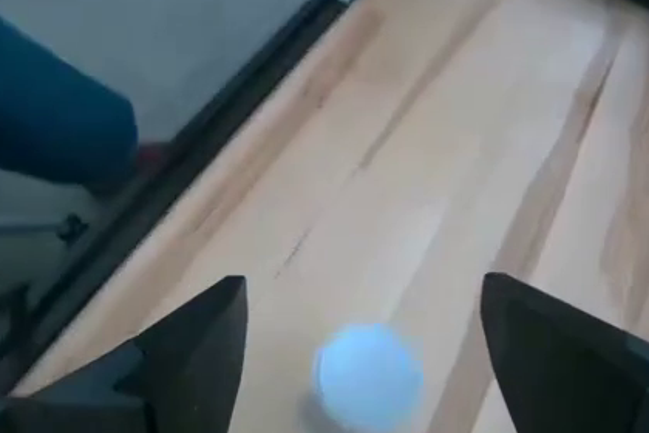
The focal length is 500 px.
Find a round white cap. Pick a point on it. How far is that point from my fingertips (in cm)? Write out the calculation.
Where the fingertips would meet: pixel (351, 294), depth ≈ 10.9 cm
Round white cap: pixel (368, 381), depth ≈ 12.1 cm
Ahead = object depth - fingertip depth = 12.1 - 10.9 = 1.2 cm
Right of the fingertips ≈ 0.5 cm
Down from the fingertips ≈ 2.3 cm
Straight-line distance = sqrt(ahead^2 + right^2 + down^2) = sqrt(1.2^2 + 0.5^2 + 2.3^2) = 2.6 cm
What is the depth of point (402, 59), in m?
0.264
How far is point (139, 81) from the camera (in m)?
1.146
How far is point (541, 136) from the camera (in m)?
0.249
